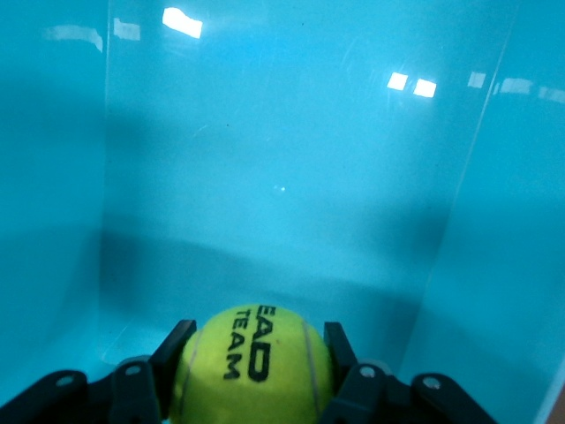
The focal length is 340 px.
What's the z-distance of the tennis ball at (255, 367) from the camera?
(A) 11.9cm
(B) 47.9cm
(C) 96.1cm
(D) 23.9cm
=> (A)
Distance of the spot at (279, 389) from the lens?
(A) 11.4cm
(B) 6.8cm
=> (A)
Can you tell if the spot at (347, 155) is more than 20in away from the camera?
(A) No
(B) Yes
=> (A)
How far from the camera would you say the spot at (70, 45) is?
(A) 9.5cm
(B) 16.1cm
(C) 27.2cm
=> (B)
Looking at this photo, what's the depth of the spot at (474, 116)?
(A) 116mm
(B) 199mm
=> (B)
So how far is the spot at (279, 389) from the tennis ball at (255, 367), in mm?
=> 11mm
